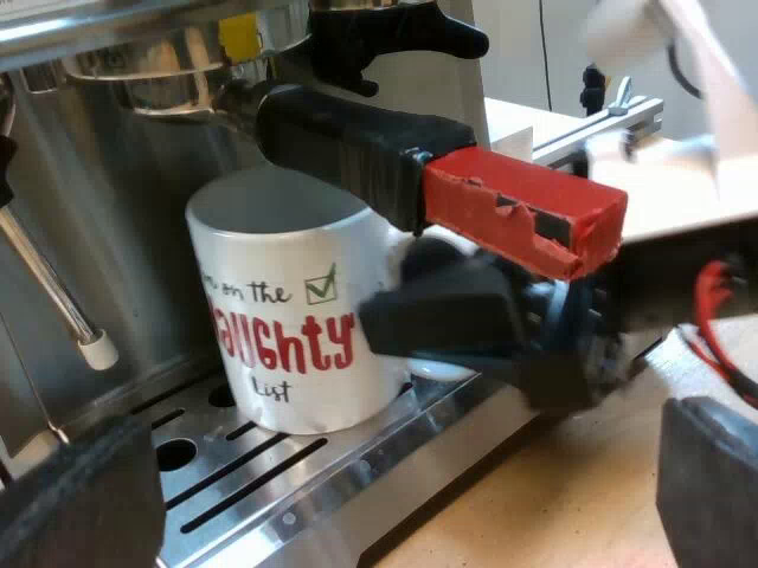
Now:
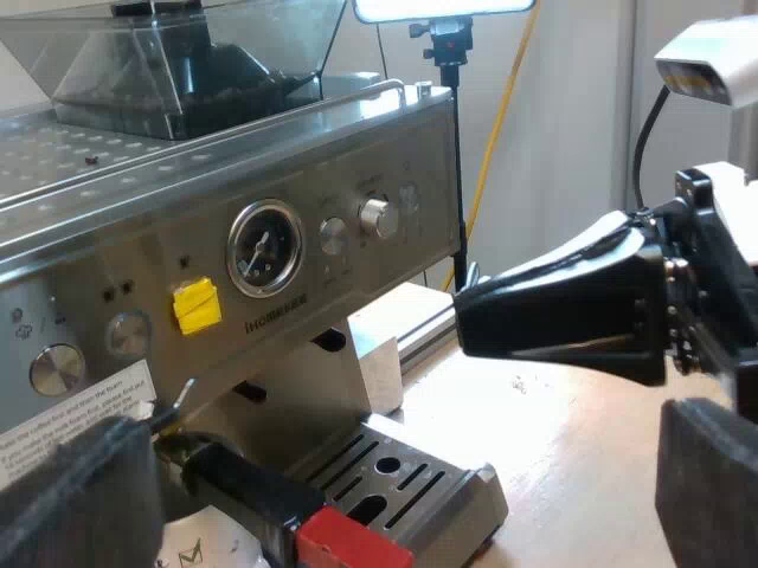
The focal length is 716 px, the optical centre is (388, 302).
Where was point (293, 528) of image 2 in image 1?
[419, 157]
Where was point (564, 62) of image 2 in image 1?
out of view
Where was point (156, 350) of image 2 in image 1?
out of view
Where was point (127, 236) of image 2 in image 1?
out of view
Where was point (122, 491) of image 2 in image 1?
on the gripper
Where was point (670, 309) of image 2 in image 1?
out of view
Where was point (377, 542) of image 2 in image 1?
[563, 180]
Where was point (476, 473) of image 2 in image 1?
hidden
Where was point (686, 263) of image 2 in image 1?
out of view
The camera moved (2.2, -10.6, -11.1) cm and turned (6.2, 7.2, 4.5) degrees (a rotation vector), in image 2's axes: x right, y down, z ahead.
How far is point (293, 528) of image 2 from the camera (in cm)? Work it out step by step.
Match in image 1: (419, 157)
Lens distortion: small
Without the rotation = (419, 157) rotated by (-6.2, -7.2, -4.5) degrees = (321, 237)
Parallax in y = 237 - 528 = -291 px
Pixels from centre = 237 - 302 = -65 px
Depth = (focal length * move down - pixels from centre * move ahead) / parallax = (716 * (-10.6) - (-65) * (-11.1)) / (-291) = (-7589.6 - 721.5) / (-291) = -8311.1 / (-291) = 28.6 cm
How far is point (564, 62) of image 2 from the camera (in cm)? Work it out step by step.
Match in image 1: out of view, so can't triangulate
Depth by eye ~ 140.3 cm
